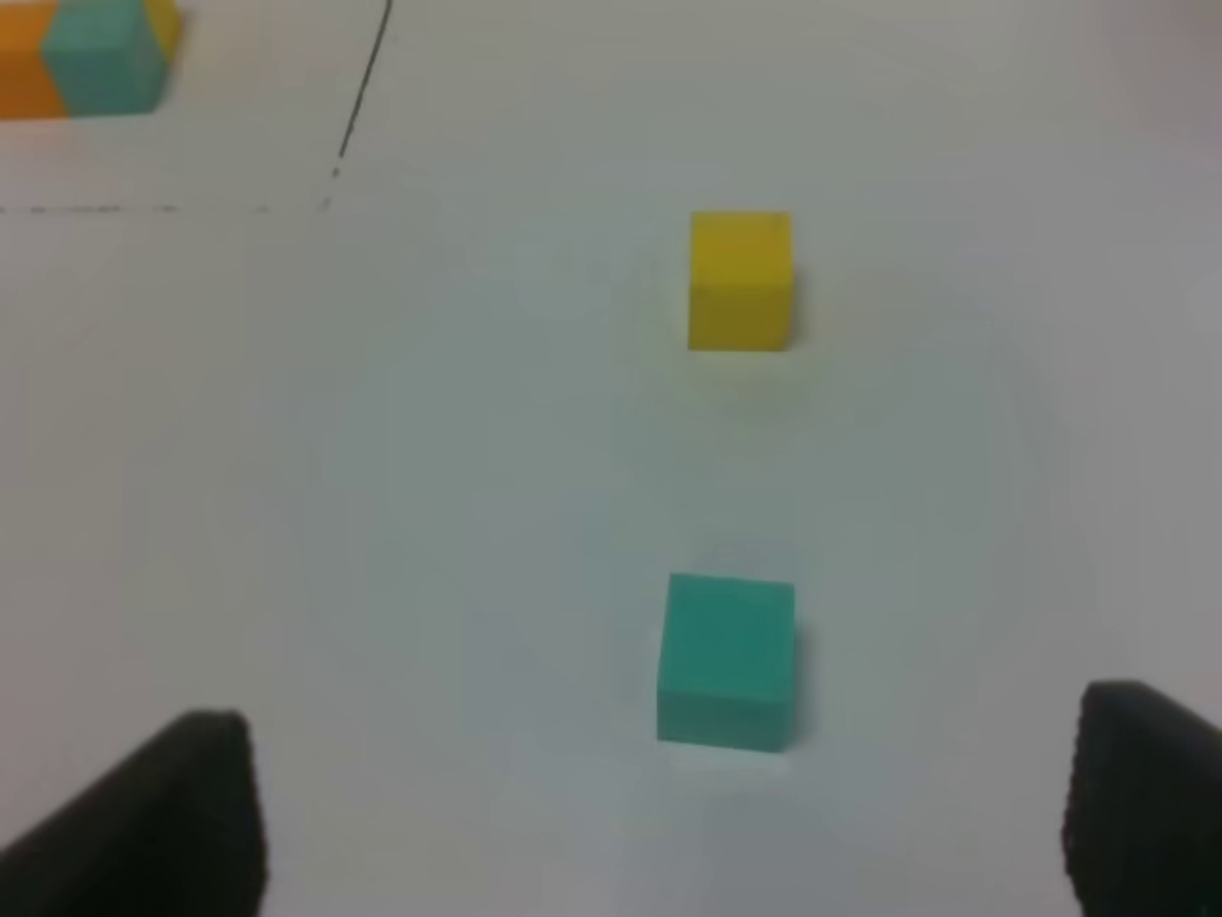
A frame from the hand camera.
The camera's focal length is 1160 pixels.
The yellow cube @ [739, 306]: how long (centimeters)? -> 5.3 centimeters
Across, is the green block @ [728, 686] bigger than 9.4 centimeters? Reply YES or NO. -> NO
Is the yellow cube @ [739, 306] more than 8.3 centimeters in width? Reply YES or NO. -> NO
